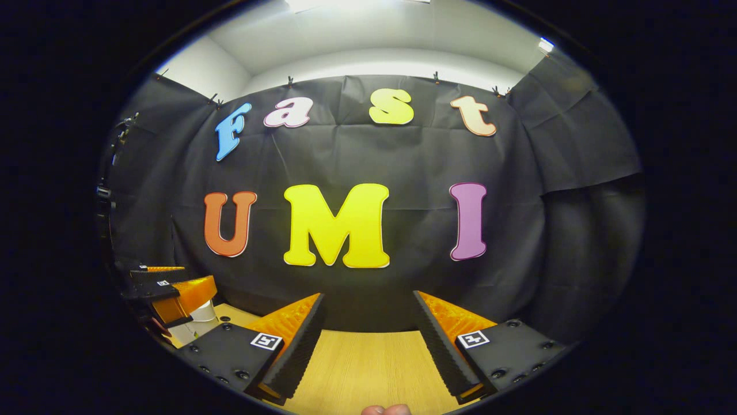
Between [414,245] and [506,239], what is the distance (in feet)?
1.235

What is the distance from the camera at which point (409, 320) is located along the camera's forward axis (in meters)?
0.560

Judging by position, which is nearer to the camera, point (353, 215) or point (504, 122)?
point (353, 215)

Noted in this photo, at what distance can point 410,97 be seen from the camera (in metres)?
0.678

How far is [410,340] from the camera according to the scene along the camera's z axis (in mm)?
520

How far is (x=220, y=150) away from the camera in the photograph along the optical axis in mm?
620

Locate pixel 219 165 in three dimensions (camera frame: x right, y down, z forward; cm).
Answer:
(-69.0, -24.9, 60.0)

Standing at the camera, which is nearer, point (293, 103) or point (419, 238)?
point (419, 238)

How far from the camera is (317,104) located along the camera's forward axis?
66.5 cm

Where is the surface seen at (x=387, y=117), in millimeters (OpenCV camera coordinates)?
(73, -445, 652)

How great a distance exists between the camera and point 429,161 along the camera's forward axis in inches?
23.80

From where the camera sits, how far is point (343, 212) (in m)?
0.564

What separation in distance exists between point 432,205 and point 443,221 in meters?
0.070

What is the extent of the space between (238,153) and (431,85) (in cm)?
101.7

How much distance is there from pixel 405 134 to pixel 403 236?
42.7cm

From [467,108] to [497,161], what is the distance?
0.347 metres

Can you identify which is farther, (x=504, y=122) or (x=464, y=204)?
(x=504, y=122)

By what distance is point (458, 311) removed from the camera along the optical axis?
4.09 inches

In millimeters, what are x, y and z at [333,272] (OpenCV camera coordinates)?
(-114, 209, 545)

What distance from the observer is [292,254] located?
0.550m

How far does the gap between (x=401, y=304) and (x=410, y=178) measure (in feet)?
1.579
